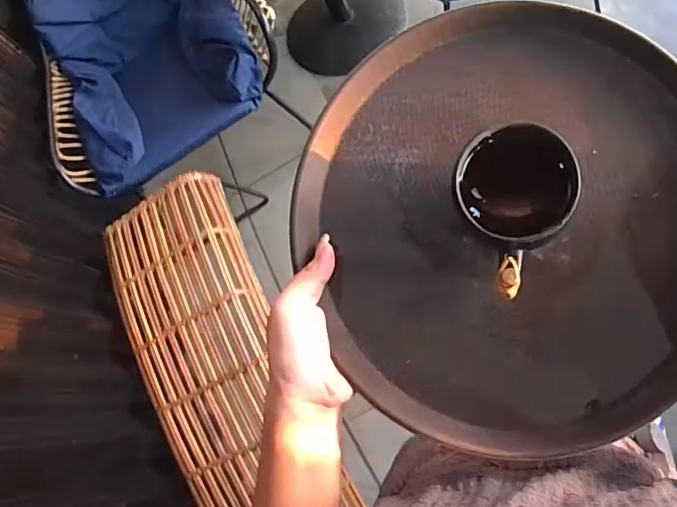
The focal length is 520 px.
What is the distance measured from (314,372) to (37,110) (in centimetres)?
145.3

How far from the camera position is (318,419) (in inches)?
14.34

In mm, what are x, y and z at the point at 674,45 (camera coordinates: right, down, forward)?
(1150, -749, 1436)

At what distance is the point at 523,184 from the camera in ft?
1.124

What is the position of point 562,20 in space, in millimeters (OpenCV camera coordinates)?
(171, -188, 354)

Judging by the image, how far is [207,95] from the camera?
4.306 ft

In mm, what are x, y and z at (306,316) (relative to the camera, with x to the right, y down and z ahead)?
(-23, 44, 365)

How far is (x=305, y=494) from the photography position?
364 mm

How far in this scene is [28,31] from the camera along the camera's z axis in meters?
1.321

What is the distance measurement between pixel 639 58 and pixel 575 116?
0.074 metres

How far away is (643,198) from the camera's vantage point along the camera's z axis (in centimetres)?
33.1

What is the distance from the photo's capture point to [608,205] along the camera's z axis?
338mm

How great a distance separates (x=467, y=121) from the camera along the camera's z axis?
0.378m

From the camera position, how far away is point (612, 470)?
1.070 ft
